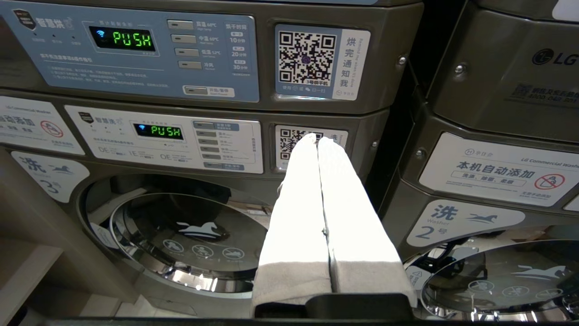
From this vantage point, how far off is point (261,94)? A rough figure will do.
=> 14 inches
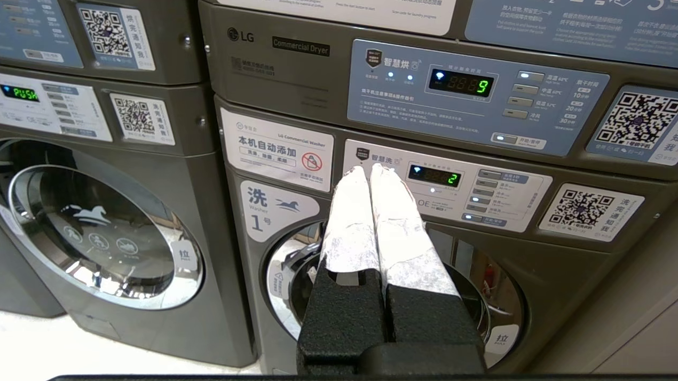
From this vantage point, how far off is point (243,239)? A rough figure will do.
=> 28 inches
